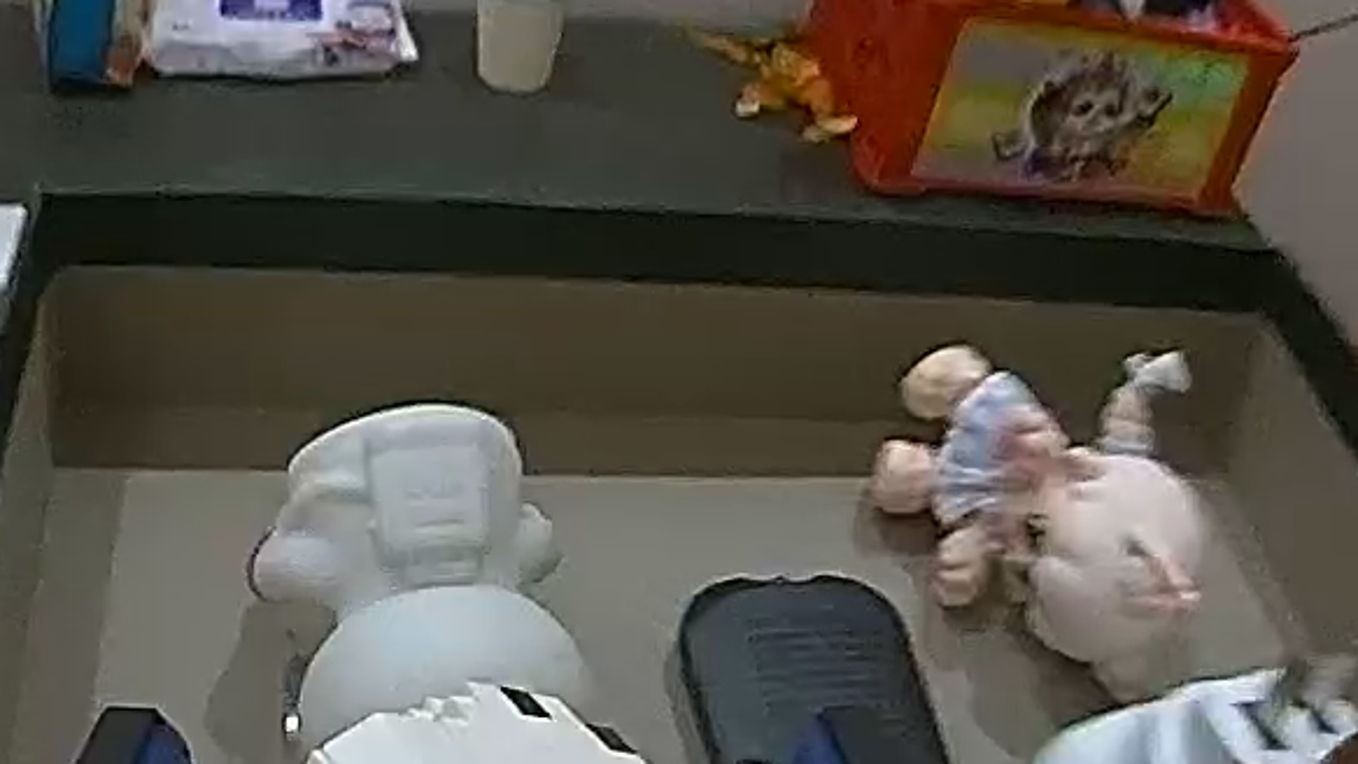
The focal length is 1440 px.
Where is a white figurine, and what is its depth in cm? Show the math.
Position in the image: (413, 527)
Edges: (281, 603), (556, 541)
Span in pixels = √((556 − 281)² + (603 − 541)²) = 282 px
True span ≈ 4.7 cm
Depth = focal length × true span ÷ span in pixels = 1440 × 4.7 ÷ 282 = 24.0 cm
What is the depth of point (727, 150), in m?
1.01
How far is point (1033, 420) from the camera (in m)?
0.26
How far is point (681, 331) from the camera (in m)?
0.30
